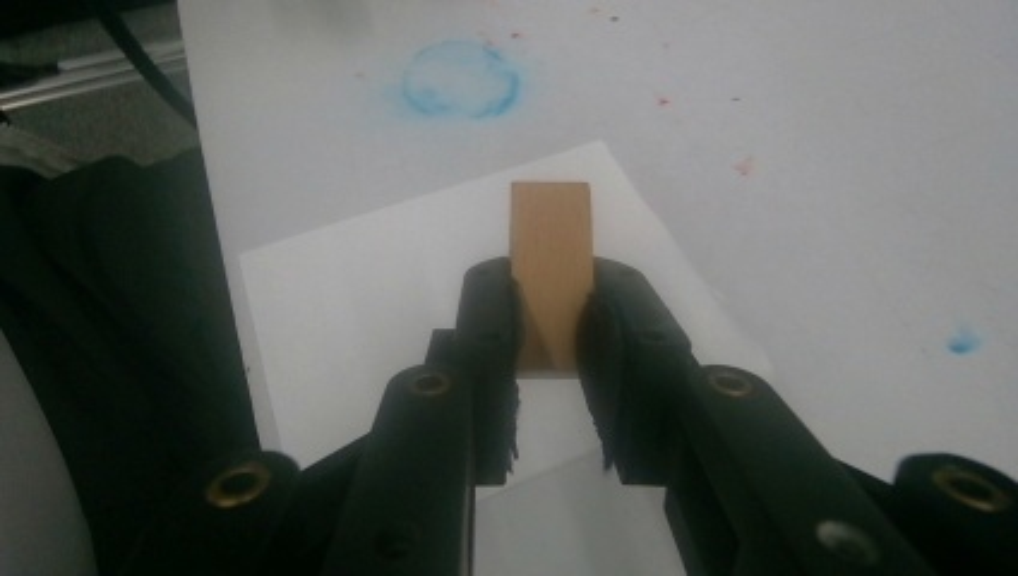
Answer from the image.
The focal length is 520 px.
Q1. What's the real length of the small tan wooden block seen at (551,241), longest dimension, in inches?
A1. 1.4in

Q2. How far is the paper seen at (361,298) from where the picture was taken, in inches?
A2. 6.9in

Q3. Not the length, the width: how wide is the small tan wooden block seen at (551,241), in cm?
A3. 1.5cm

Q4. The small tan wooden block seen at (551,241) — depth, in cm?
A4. 9.8cm

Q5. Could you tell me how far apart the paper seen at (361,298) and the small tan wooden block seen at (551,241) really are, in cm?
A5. 9.7cm

